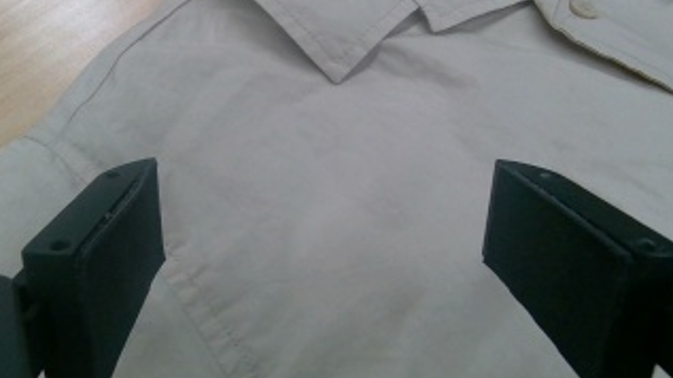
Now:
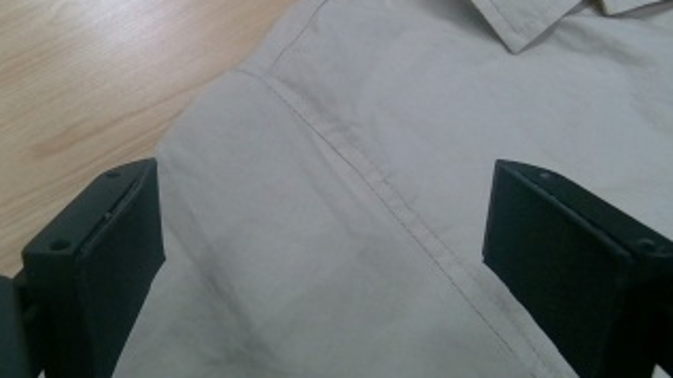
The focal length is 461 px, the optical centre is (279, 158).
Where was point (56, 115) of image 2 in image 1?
out of view
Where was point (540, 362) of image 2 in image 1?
out of view
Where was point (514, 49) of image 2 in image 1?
[336, 79]
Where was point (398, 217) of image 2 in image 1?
[187, 291]
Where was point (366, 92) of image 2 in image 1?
[164, 148]
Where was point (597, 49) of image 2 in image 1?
[420, 73]
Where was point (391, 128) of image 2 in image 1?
[189, 187]
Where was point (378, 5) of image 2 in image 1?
[194, 42]
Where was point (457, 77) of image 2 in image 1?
[268, 119]
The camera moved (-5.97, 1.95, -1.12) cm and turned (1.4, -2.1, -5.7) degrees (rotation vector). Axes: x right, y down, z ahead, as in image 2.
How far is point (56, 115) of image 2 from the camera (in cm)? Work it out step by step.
Same point in image 1: out of view, so can't triangulate
Depth by eye ≈ 15.7 cm
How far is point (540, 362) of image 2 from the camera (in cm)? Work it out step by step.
Same point in image 1: out of view, so can't triangulate
Depth by eye ≈ 11.5 cm
